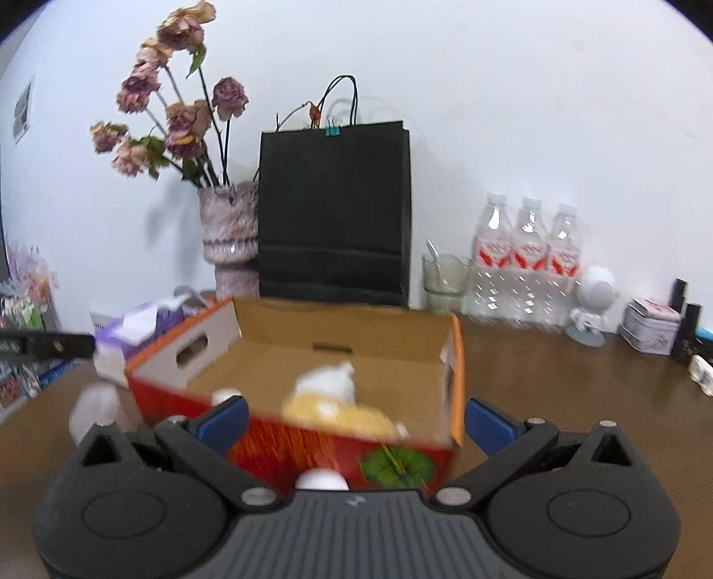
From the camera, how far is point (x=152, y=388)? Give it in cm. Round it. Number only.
27
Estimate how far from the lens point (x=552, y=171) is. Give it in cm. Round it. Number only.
46
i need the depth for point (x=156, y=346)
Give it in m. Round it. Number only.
0.34
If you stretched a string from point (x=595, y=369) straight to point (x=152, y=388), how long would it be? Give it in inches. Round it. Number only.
23
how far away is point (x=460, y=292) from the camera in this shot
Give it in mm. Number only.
546
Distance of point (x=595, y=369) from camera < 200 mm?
no
